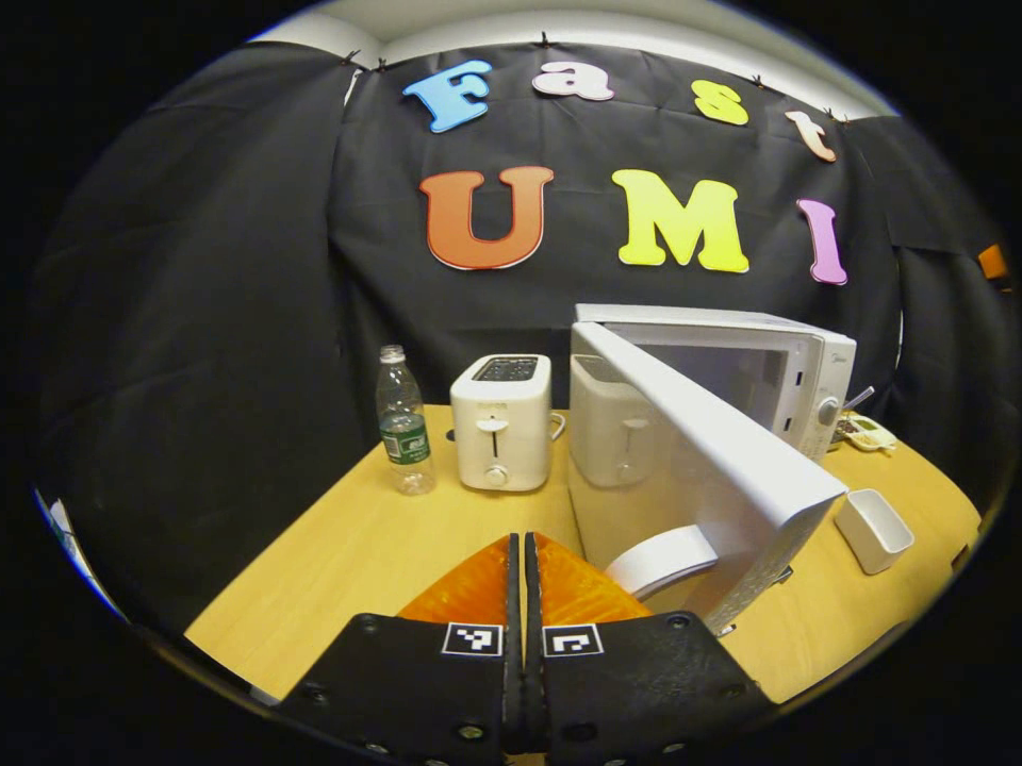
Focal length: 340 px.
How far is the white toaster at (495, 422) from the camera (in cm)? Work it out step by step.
True size ≈ 11.4 cm
Opposite edges: (454, 422), (548, 422)
Size in pixels = 548 − 454 = 94 px
Distance from the camera = focal length × true size ÷ size in pixels = 340 × 11.4 ÷ 94 = 41.2 cm
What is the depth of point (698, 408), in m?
0.139
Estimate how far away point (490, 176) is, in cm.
63.5
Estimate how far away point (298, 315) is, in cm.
59.6
